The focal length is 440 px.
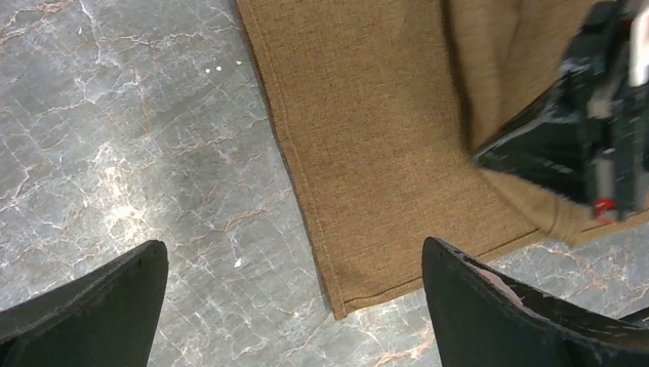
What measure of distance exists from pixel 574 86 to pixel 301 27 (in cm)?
16.7

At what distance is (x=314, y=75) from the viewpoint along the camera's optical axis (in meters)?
0.304

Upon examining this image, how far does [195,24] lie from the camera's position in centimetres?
27.9

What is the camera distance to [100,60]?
0.266 metres

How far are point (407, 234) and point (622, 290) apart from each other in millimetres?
221

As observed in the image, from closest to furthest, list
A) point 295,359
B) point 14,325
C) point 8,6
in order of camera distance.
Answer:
1. point 14,325
2. point 8,6
3. point 295,359

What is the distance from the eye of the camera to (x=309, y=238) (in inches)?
12.51

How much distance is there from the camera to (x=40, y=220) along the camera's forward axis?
267mm

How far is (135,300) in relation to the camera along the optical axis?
11.5 cm

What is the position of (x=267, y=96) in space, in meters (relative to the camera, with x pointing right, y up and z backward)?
(-0.039, 0.058, -0.297)

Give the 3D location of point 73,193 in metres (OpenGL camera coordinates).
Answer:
(-0.159, -0.006, -0.270)

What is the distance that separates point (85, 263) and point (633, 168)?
311mm

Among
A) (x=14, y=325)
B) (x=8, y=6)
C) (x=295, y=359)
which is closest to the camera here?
(x=14, y=325)

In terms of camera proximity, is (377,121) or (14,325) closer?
(14,325)

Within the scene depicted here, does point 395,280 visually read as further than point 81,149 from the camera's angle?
Yes

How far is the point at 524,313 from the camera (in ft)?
0.283

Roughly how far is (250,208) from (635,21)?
227 mm

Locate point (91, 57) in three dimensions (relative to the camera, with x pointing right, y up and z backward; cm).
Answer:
(-14.3, 7.7, -26.5)

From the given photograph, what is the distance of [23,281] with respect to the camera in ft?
0.879

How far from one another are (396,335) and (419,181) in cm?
12.2

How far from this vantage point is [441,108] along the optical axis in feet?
1.090

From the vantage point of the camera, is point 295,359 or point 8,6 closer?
point 8,6

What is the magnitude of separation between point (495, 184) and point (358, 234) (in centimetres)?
11.5
